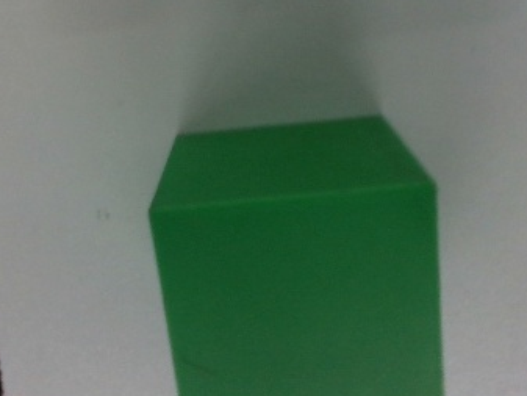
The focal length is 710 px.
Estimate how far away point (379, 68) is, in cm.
16.6
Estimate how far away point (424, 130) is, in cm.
17.1
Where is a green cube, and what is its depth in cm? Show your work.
Pixel: (293, 213)
Opposite edges: (163, 293), (437, 268)
Span in pixels = sqrt((437 - 163)^2 + (293 - 268)^2) = 275 px
Actual span: about 5.1 cm
Depth = focal length * actual span / span in pixels = 710 * 5.1 / 275 = 13.2 cm
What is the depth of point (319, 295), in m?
0.13
